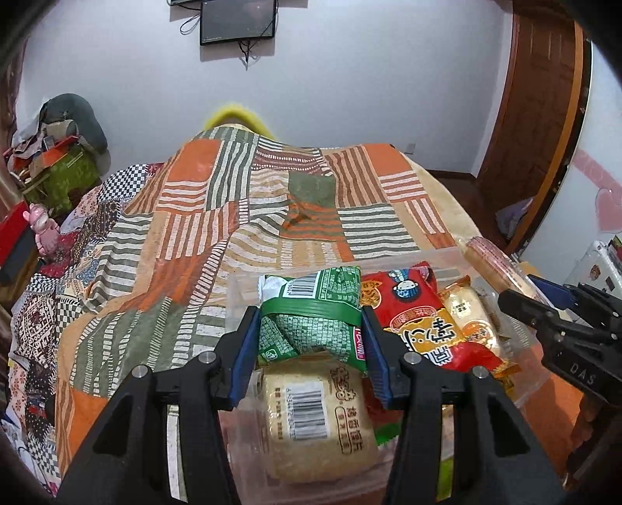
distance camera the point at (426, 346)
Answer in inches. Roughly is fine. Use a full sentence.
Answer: The distance from the camera to the point at (426, 346) comes out to 5 inches.
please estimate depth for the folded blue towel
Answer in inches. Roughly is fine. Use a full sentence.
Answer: The camera can't see the folded blue towel from here.
